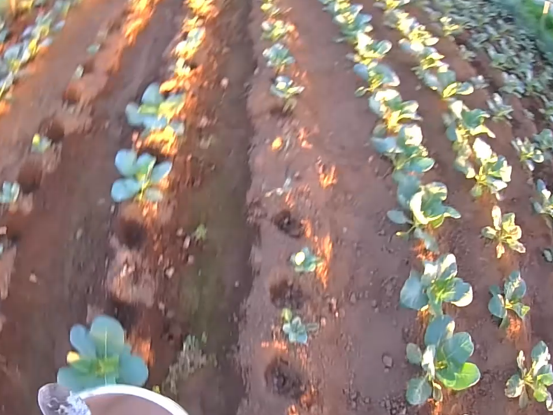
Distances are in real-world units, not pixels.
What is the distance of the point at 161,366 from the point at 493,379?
1.529 metres

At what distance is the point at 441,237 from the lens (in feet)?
5.871

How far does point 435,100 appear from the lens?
2.341 metres

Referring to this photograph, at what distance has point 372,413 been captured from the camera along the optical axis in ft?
4.117

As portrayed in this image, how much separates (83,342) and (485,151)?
87.92 inches

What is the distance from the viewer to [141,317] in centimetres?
128.6

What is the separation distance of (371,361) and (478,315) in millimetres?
657

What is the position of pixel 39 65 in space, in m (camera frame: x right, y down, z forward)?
(-1.641, -1.077, 1.995)

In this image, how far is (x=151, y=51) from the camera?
218.5 centimetres

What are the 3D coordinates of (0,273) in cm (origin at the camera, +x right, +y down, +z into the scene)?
(-119.7, 28.7, 119.3)

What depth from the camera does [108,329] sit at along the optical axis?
108.7cm

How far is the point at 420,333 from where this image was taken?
4.702ft

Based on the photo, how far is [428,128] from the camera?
2.368m

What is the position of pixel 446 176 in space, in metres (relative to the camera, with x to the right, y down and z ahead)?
(1.110, -0.209, 2.103)

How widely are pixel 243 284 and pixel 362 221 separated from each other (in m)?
0.701

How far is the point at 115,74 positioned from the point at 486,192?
7.895 ft

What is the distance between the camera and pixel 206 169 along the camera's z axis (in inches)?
72.40
